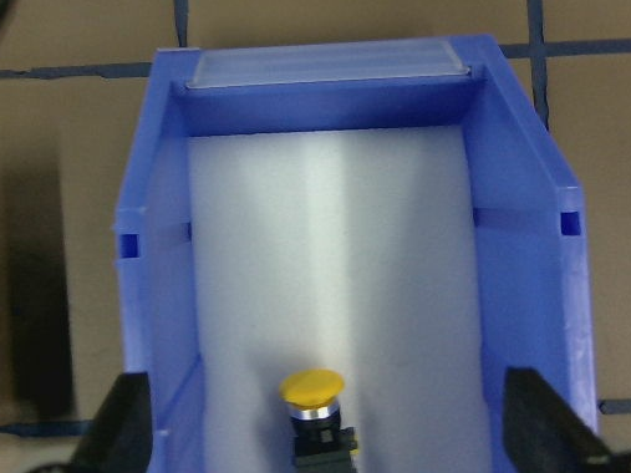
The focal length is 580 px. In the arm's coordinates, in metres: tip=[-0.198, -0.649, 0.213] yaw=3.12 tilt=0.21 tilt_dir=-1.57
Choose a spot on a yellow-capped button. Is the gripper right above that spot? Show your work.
Yellow-capped button: at (310, 390)
Spot straight below the gripper: (306, 304)
Gap right in the image: about 0.000 m
Gap up in the image: about -0.048 m
Image right, in the arm's axes = (cos(yaw), sin(yaw)) = (cos(3.12), sin(3.12)) = (-1.000, 0.022)
Image up, in the arm's axes = (-sin(yaw), cos(yaw)) = (-0.022, -1.000)
Move = gap right * image right + gap up * image up = 0.000 * (-1.000, 0.022) + (-0.048) * (-0.022, -1.000) = (0.001, 0.048) m
New position = tip + move = (-0.198, -0.649) + (0.001, 0.048) = (-0.197, -0.601) m
Distance to move = sqrt(0.001^2 + 0.048^2) = 0.048 m
Lined up (within 0.02 m)? 0.048 >= 0.02, so no
